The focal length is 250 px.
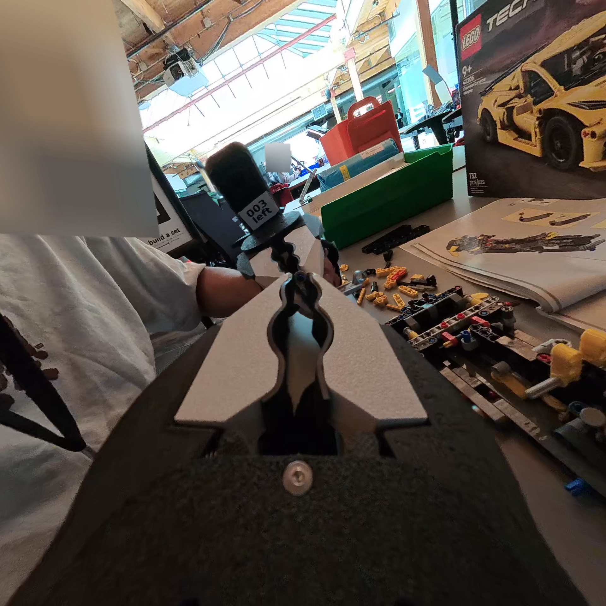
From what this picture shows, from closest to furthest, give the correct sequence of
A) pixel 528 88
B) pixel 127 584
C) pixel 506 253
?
pixel 127 584 < pixel 506 253 < pixel 528 88

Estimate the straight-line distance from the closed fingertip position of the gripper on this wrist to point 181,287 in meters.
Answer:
0.370

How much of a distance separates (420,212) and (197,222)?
1.101 metres

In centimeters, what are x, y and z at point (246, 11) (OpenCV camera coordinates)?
(-82.6, -425.0, 370.7)

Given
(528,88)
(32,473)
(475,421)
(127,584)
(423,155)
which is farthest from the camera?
(423,155)

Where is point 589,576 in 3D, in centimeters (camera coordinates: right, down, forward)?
(11.8, 11.2, 10.4)

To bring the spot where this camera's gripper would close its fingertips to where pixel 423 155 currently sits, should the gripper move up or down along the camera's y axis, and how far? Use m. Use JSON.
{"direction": "up", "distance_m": 0.326}

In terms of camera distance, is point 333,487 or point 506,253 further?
point 506,253

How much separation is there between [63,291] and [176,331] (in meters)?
0.230

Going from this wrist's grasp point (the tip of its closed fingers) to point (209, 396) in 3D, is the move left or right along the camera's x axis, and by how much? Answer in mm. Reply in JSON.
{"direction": "left", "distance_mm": 25}

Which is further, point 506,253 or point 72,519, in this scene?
point 506,253

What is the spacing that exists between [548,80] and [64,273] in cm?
61.7

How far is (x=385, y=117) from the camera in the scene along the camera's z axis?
1253 millimetres

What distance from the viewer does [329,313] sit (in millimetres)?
102

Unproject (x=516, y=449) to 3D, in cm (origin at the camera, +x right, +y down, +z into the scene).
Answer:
(12.4, 8.6, 14.8)

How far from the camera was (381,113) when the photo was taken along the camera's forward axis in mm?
1265

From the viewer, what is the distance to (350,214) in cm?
51.9

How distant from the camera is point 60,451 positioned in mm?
221

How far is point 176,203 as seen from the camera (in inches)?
26.02

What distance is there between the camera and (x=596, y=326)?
18.4 centimetres

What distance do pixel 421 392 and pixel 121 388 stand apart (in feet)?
1.072

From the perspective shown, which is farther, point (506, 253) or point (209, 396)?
point (506, 253)

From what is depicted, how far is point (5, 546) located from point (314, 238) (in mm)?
316

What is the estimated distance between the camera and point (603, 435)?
123mm

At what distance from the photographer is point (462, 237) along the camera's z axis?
1.241ft

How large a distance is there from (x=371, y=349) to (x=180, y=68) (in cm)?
517.1

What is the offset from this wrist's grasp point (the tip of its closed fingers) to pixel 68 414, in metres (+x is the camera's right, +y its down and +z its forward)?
(-0.207, 0.114, 0.073)
